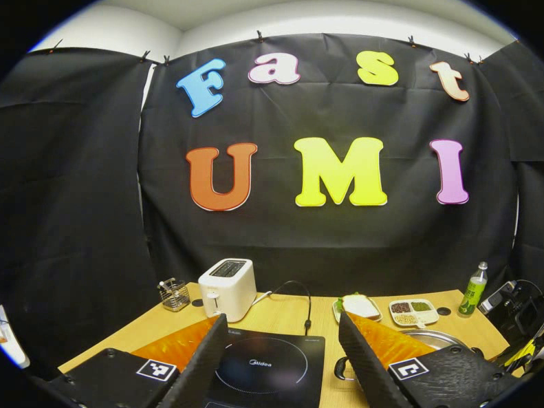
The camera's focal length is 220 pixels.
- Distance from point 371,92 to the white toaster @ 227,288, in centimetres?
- 95.2 cm
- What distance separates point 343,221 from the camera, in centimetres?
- 75.2 cm
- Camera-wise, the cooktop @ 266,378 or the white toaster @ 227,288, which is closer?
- The cooktop
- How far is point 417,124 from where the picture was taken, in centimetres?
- 68.6 cm
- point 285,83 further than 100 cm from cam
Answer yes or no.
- No
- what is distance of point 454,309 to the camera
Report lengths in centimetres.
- 42.9 cm
